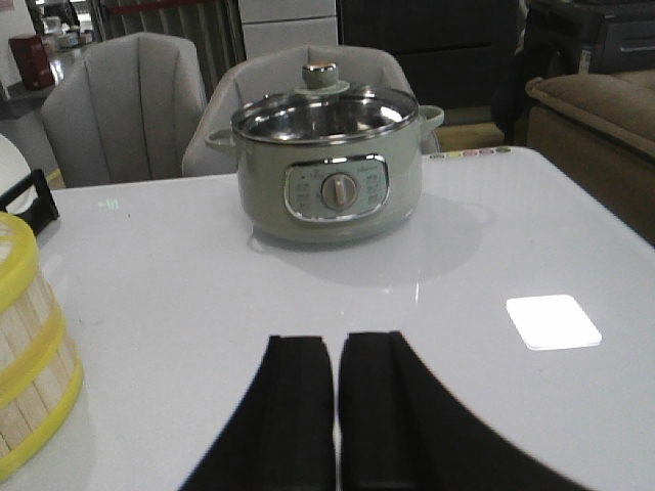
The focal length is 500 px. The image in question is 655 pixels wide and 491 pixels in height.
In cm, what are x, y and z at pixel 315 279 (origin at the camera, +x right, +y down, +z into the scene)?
(-1.0, 5.2, 57.1)

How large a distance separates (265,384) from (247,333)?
412 millimetres

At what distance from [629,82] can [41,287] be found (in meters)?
1.650

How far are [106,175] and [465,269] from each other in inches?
51.81

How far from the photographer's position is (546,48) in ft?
6.461

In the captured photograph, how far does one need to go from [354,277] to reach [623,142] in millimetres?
979

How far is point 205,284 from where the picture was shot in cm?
58.3

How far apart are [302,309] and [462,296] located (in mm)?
165

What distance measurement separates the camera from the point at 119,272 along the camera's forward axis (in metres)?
0.623

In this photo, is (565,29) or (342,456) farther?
(565,29)

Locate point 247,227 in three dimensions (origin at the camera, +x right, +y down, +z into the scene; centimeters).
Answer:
(-10.7, -0.9, 70.2)

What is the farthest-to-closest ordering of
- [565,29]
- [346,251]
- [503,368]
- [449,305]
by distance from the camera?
[565,29]
[346,251]
[449,305]
[503,368]

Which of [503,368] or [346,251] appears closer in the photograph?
[503,368]

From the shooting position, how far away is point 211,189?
0.832 meters

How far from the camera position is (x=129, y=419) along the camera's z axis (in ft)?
1.360

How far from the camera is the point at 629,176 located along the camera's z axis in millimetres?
1192

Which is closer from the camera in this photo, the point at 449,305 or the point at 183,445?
the point at 183,445

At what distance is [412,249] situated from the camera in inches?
24.09

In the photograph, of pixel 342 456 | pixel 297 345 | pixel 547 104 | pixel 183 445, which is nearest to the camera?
pixel 342 456

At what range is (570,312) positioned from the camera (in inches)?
19.05

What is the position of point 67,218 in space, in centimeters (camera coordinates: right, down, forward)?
(-39.6, -2.4, 78.2)

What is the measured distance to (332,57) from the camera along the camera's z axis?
1004 mm

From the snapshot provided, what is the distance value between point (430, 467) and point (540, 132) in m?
1.710
